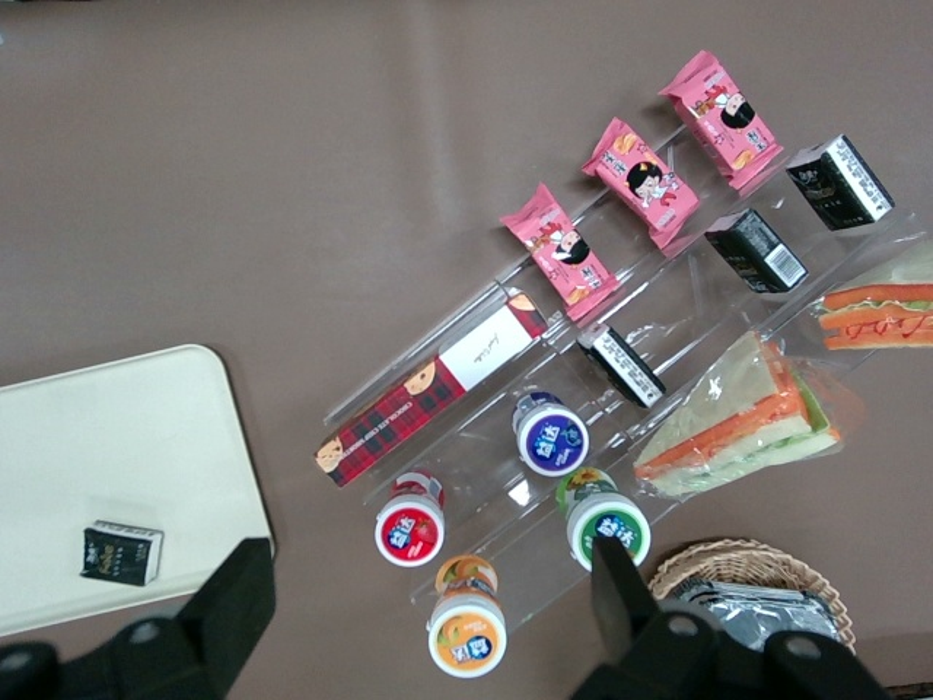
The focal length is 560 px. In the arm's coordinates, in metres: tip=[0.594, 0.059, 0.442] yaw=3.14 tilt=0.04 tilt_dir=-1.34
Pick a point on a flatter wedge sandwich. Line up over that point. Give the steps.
Flatter wedge sandwich: at (750, 416)
Spot straight below the gripper: (467, 376)
Gap right in the picture ≈ 0.193 m
Gap up in the picture ≈ -0.015 m
Picture right, in the arm's axes = (cos(yaw), sin(yaw)) = (cos(3.14), sin(3.14)) = (-1.000, 0.002)
Picture up, in the arm's axes = (-sin(yaw), cos(yaw)) = (-0.002, -1.000)
Move = gap right · picture right + gap up · picture up = 0.193 · (-1.000, 0.002) + (-0.015) · (-0.002, -1.000) = (-0.193, 0.015) m
Target = tip + move = (0.594, 0.059) + (-0.193, 0.015) = (0.401, 0.074) m
Distance to move = √((-0.193)² + 0.015²) = 0.194 m
Lined up before moving (within 0.02 m)? 0.194 ≥ 0.02, so no
